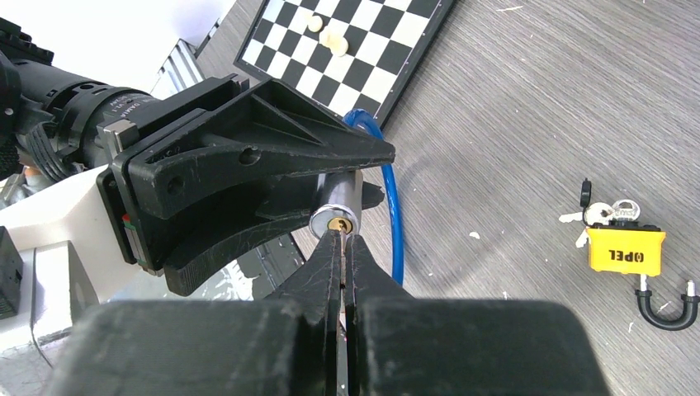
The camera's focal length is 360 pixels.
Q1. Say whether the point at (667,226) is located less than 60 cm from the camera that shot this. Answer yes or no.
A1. Yes

